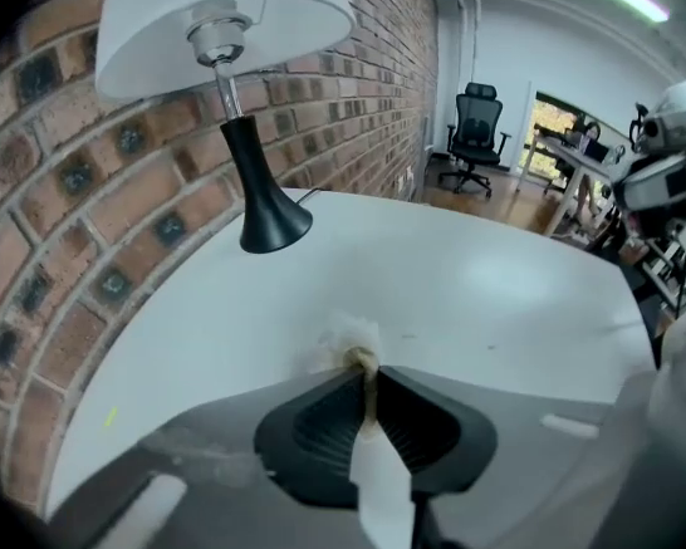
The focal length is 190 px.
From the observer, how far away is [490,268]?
155 mm

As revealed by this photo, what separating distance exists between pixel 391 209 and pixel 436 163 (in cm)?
294.5

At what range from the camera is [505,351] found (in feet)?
0.34

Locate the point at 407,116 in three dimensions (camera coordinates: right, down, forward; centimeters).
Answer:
(37.6, -98.0, 92.8)

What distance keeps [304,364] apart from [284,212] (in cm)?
16.2

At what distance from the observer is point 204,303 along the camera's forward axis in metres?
0.17

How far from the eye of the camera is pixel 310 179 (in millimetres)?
413

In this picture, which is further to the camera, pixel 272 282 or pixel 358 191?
pixel 358 191

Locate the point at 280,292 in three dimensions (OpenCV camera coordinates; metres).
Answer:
(-0.056, 0.016, 0.169)

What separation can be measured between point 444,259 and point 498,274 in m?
0.06

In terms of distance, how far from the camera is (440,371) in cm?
10.7

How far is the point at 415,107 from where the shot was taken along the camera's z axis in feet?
3.34

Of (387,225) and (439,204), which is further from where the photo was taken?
(439,204)

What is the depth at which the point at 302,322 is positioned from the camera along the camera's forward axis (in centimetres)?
14.6

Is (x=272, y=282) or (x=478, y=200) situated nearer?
(x=272, y=282)

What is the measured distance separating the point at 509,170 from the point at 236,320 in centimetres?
374.3

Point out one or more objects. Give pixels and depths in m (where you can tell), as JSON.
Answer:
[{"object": "brick wall", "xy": [43, 196]}, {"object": "tissue", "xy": [351, 338]}, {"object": "lamp", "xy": [251, 132], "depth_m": 0.152}]

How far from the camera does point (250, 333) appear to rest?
144 millimetres
